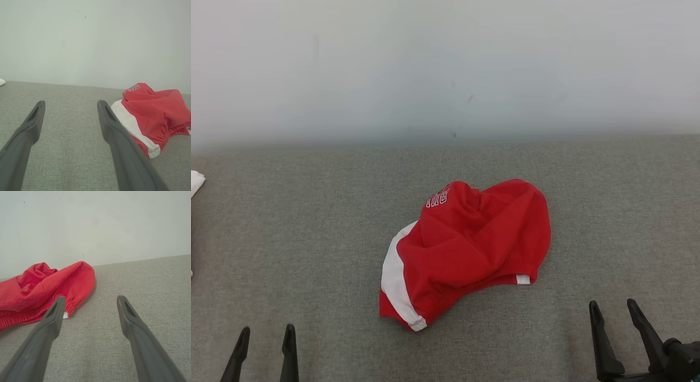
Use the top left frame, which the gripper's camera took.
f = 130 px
Q: How far is point (67, 29) to the garment near (157, 113)?
A: 492 millimetres.
Q: Which of the garment near (157, 113) and point (59, 70) is at the front, depth-wise?
A: The garment near (157, 113).
Q: How much distance separates the camera from point (79, 157)?
A: 212 millimetres.
Q: In the actual world, point (59, 70) is how far from point (12, 155)?
A: 591 millimetres.
Q: If I'm looking through this camera, how far away is point (12, 155)?
A: 56 millimetres.
Q: What is the depth value of point (67, 29)?
A: 552 millimetres.
Q: Guess how far point (57, 175) is from the lens.
A: 181 millimetres.
